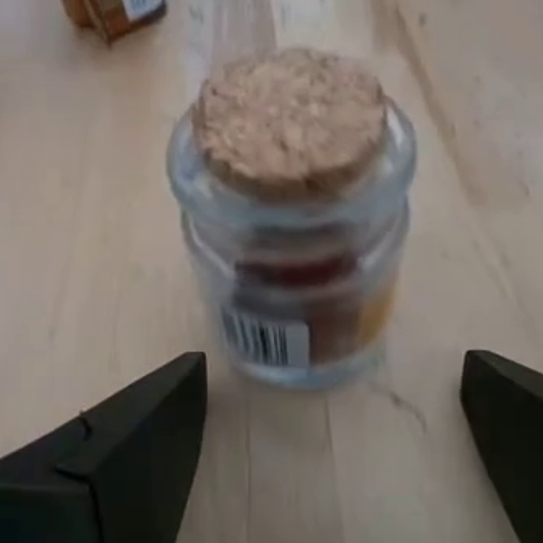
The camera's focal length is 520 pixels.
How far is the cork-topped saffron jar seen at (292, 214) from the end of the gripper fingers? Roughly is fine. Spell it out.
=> forty-nine millimetres
